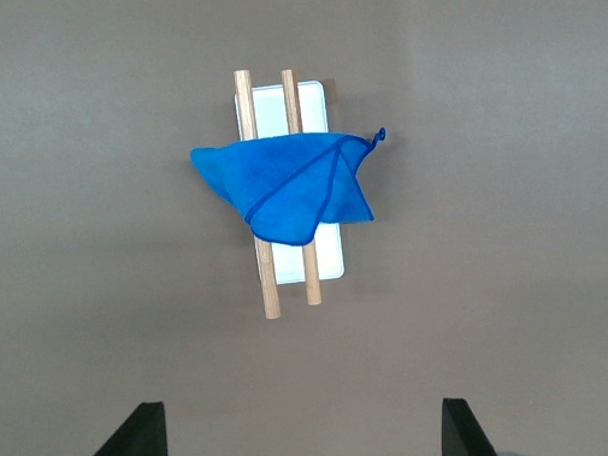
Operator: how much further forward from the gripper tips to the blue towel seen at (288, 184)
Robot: 28.0 cm
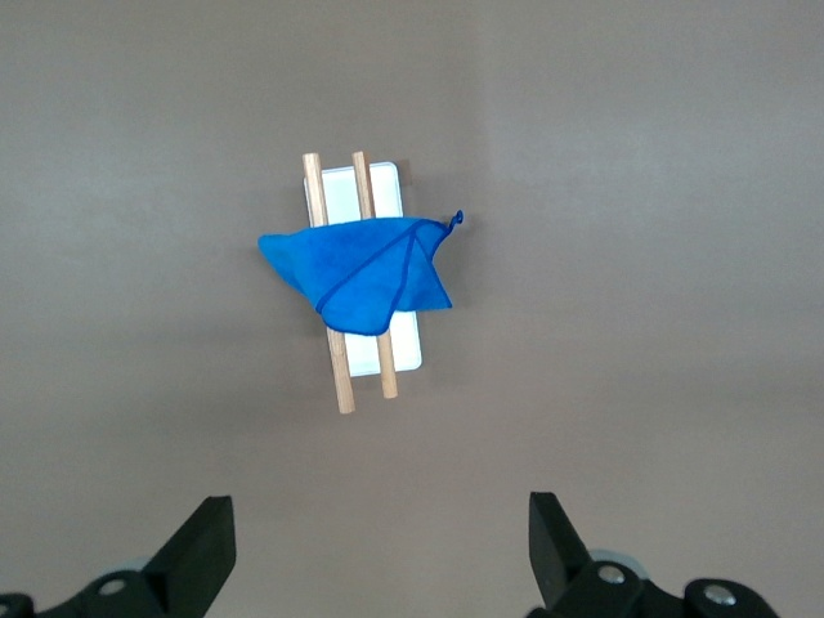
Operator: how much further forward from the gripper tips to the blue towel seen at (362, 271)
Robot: 28.9 cm
